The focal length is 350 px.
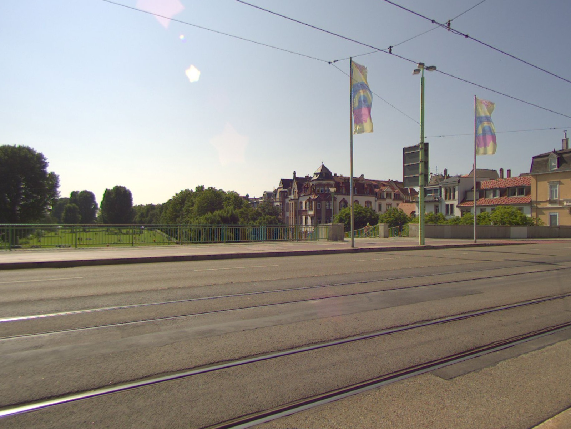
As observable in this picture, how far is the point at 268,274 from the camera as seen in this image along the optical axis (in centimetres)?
936

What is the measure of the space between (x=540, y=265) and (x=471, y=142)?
15.6m

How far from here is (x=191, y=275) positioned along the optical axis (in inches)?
357

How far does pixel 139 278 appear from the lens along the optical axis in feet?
28.8

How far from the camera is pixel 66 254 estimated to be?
12.9m

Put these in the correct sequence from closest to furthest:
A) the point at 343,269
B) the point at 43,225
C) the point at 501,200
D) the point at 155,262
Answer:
the point at 343,269 < the point at 155,262 < the point at 43,225 < the point at 501,200

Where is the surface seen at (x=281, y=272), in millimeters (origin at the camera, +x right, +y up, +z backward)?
(-109, -1549, -9669)

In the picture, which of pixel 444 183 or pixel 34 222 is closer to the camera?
pixel 34 222

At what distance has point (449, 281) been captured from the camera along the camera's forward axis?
7.94m

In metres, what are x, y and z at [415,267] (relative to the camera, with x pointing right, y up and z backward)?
(3.77, -1.48, -10.11)

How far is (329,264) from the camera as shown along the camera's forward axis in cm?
1165

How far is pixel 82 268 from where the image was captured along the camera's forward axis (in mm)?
10781

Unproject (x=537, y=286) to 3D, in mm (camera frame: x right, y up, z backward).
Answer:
(5461, -1487, -7507)

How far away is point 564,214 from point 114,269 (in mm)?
54203

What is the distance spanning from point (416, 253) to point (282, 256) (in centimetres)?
614

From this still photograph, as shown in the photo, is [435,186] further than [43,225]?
Yes

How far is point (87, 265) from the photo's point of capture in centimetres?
1150

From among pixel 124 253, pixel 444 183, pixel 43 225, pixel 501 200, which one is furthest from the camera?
pixel 444 183

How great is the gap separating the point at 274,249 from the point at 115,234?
8105 mm

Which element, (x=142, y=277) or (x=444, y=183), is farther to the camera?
(x=444, y=183)

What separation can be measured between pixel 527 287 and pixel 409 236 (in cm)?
1929

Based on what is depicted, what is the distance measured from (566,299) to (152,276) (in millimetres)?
8875

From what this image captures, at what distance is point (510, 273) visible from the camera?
9.30 m
